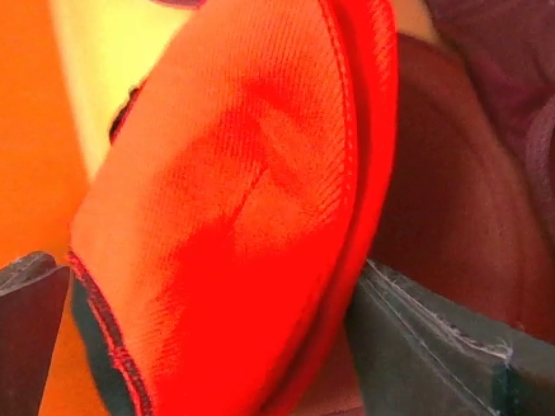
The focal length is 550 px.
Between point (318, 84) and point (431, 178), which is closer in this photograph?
point (318, 84)

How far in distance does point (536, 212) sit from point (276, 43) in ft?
0.364

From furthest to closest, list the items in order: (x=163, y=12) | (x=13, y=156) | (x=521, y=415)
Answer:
(x=163, y=12), (x=13, y=156), (x=521, y=415)

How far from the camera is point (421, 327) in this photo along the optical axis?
100 millimetres

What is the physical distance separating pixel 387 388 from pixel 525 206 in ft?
0.307

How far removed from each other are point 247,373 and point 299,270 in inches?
0.99

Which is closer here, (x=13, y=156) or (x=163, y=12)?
(x=13, y=156)

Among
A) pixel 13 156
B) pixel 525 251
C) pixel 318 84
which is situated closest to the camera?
pixel 318 84

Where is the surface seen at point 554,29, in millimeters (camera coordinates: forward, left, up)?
(186, -88, 57)

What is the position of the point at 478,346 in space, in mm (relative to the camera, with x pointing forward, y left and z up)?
(86, -29, -21)

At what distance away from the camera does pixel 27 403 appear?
0.118m

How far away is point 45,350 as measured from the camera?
0.429 feet

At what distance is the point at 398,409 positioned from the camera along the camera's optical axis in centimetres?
11.0

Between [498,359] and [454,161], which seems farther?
[454,161]

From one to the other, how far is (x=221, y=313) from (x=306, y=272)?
21 millimetres

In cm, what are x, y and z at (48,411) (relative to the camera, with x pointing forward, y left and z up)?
(21.2, 9.1, -8.2)

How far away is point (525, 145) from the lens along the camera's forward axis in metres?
0.182

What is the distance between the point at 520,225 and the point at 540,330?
3.3cm

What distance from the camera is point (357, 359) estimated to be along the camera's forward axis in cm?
13.6

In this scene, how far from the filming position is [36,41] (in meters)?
0.271

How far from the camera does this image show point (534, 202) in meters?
0.183

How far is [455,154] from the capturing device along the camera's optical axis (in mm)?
187

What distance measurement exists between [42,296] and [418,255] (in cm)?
11.6
